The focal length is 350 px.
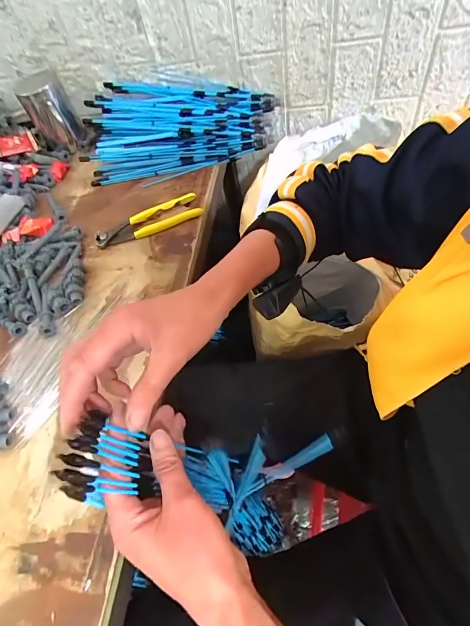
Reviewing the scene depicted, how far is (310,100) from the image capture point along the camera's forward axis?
660mm

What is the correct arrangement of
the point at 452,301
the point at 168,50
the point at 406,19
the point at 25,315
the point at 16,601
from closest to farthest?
the point at 452,301, the point at 16,601, the point at 25,315, the point at 406,19, the point at 168,50

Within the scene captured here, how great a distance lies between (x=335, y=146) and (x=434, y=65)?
193 mm

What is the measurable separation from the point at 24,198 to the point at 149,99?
283 mm

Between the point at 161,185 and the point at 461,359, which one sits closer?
the point at 461,359

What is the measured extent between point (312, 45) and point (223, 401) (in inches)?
23.32

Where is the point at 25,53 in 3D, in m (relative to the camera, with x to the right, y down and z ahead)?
(-0.385, -0.477, 0.654)

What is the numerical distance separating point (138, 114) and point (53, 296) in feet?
1.228

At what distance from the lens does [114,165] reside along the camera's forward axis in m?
0.619

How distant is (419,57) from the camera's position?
0.580m

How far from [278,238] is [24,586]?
39.6 centimetres

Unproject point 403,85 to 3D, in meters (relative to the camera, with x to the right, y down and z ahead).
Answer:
(0.293, -0.395, 0.616)

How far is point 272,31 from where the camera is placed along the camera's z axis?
58.8 centimetres

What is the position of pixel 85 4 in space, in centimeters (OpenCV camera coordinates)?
(-24.5, -50.7, 58.3)

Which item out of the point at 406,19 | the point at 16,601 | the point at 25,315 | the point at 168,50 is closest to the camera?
the point at 16,601

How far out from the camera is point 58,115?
646mm

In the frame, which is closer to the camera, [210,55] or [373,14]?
[373,14]

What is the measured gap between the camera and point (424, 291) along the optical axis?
0.258 meters

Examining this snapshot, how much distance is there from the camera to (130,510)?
24.1 cm

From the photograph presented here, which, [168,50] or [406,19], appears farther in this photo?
[168,50]

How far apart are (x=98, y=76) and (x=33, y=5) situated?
0.129 meters

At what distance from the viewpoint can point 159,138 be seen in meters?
0.601

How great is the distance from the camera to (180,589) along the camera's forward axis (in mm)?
221
